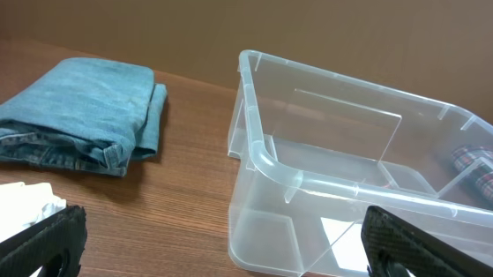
* **TCP to the container seen at <342, 143> along tool axis:** 35.6 cm
* **the container seen at <342, 143> lateral displacement:** 20.0 cm to the right
